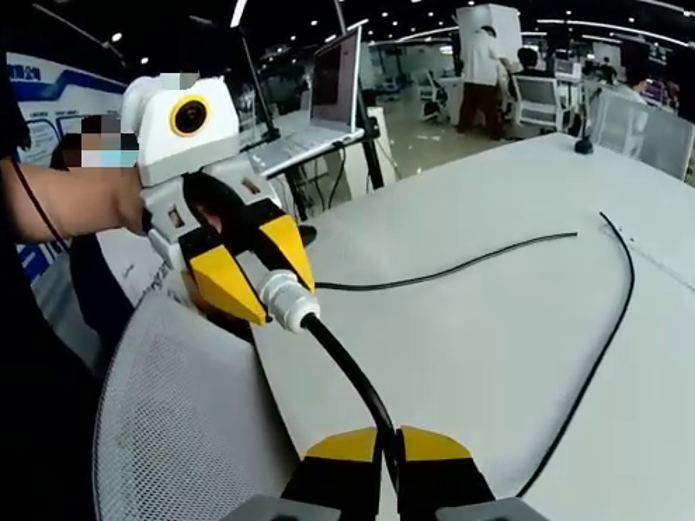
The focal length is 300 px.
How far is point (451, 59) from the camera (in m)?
4.046
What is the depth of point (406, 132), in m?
3.775
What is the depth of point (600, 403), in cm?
22.7
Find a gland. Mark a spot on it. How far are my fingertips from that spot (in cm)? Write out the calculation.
Where the fingertips would meet: at (389, 421), depth ~ 12.5 cm
Gland: at (288, 304), depth ~ 12.5 cm
Forward = object depth - fingertip depth = 12.5 - 12.5 = 0.0 cm
Right of the fingertips ~ -4.4 cm
Down from the fingertips ~ -5.4 cm
Distance = sqrt(forward**2 + right**2 + down**2) = sqrt(0.0**2 + (-4.4)**2 + (-5.4)**2) = 7.0 cm
